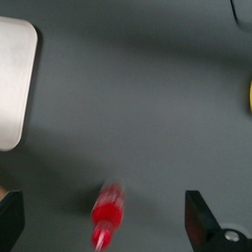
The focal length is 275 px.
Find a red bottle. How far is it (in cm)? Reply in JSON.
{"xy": [107, 213], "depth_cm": 43.4}
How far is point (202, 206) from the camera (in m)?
0.12
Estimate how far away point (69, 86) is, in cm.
56.4
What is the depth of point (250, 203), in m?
0.54
